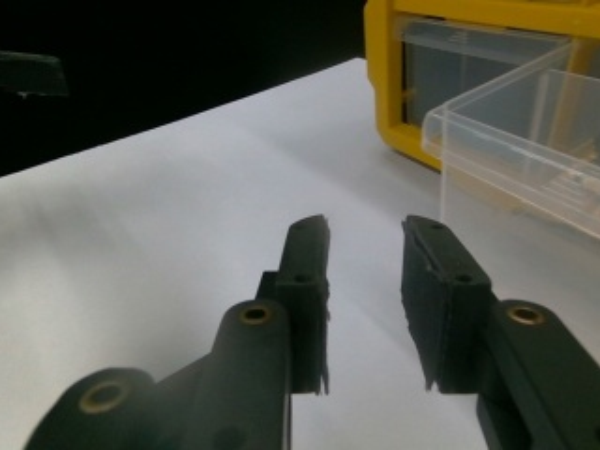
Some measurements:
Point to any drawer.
(589, 149)
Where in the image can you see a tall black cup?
I don't see any tall black cup in this image.
